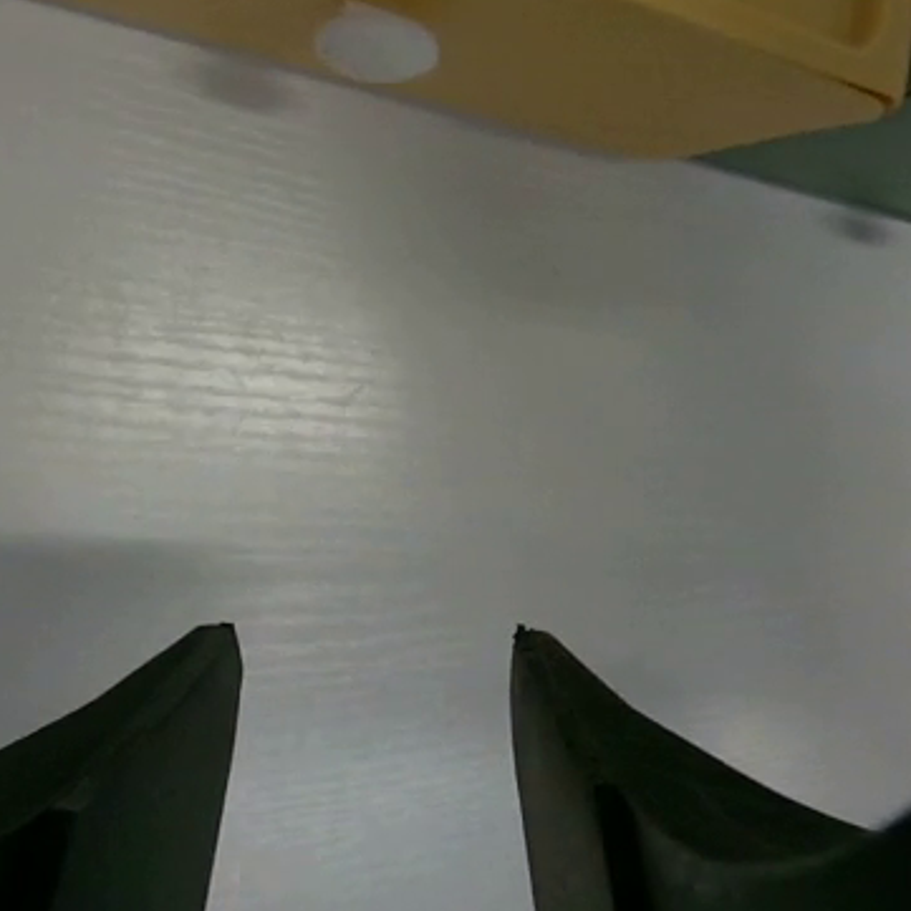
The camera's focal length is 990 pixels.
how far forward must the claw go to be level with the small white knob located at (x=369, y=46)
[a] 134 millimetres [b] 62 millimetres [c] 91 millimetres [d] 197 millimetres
c

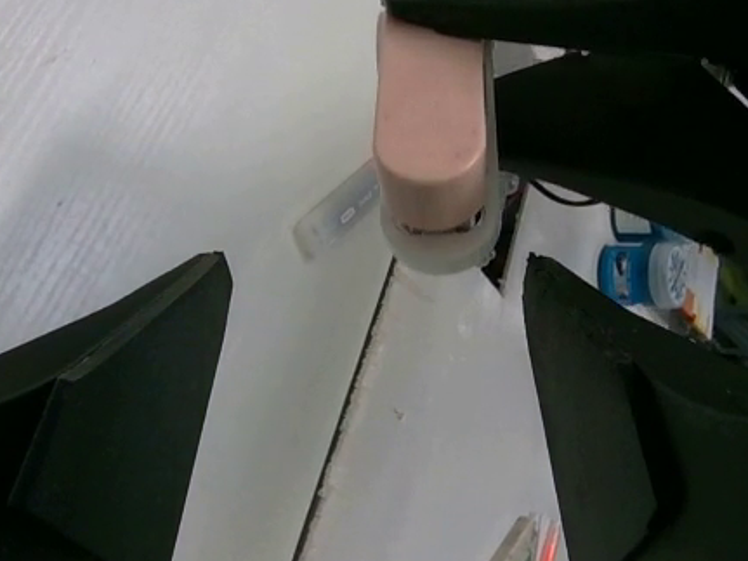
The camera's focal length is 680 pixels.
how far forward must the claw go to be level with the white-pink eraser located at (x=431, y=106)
16 millimetres

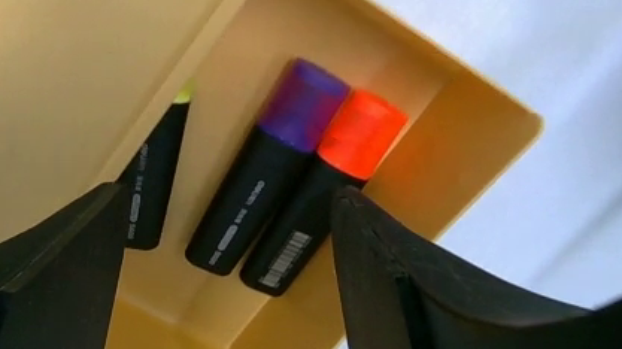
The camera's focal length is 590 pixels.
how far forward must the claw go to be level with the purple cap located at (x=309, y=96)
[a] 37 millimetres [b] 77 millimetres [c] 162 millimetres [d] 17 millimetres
b

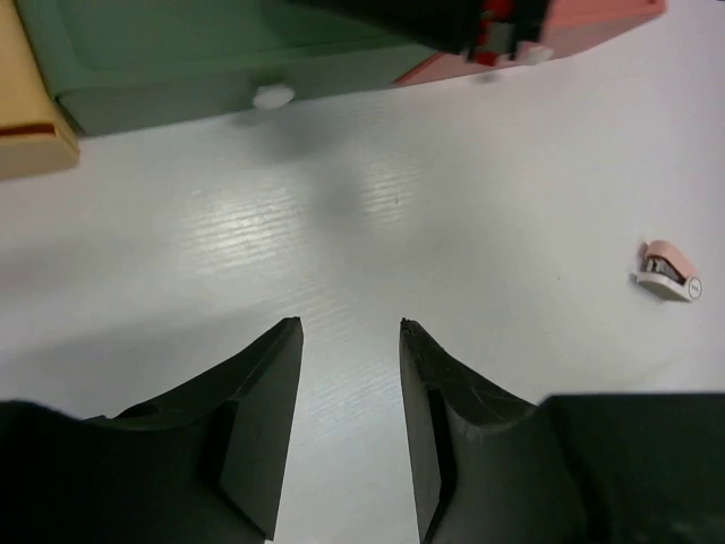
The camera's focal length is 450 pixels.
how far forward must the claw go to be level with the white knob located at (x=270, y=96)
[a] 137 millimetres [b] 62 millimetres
a

